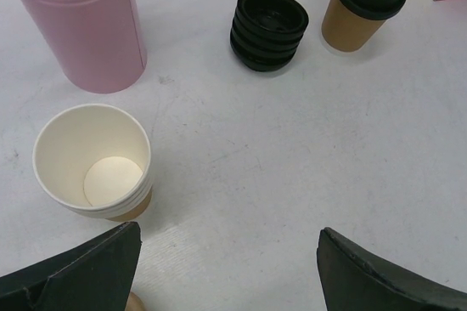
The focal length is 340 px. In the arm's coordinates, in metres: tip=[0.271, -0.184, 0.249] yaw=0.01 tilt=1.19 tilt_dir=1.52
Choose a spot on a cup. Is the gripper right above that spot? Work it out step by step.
Cup: pixel (92, 152)
Going straight down, the gripper lands at: (205, 271)
Offset right in the picture ≈ -0.115 m
Offset up in the picture ≈ 0.104 m
Picture right, in the arm's axes = (cos(yaw), sin(yaw)) = (cos(0.01), sin(0.01)) = (1.000, 0.010)
Picture up, in the arm's axes = (-sin(yaw), cos(yaw)) = (-0.010, 1.000)
Move = offset right × picture right + offset up × picture up = -0.115 × (1.000, 0.010) + 0.104 × (-0.010, 1.000) = (-0.116, 0.103) m
New position = tip + move = (0.271, -0.184) + (-0.116, 0.103) = (0.155, -0.081) m
Length of the move = √((-0.116)² + 0.103²) = 0.155 m
Lined up (within 0.02 m)? 0.155 ≥ 0.02, so no
